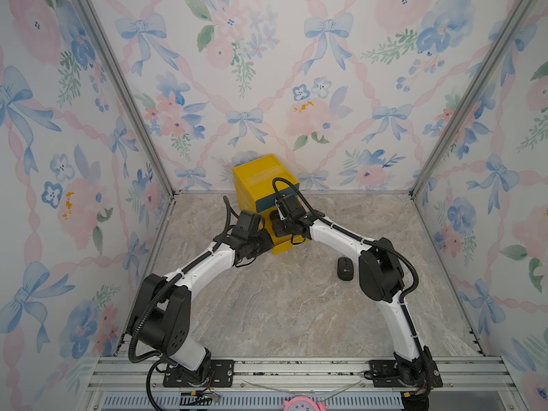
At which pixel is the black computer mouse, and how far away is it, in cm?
(345, 265), 96.7 cm
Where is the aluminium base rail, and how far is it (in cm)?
(450, 383), 74.4 cm
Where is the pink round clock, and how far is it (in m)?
(297, 403), 0.691 m
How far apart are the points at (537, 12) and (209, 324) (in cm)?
130.4
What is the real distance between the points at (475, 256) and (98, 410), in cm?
127.3
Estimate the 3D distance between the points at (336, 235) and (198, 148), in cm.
73.2
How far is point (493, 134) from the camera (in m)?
0.83
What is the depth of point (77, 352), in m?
0.70
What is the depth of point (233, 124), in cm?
100.9
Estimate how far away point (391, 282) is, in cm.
59.7
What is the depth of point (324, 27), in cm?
77.0
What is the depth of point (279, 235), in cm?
90.1
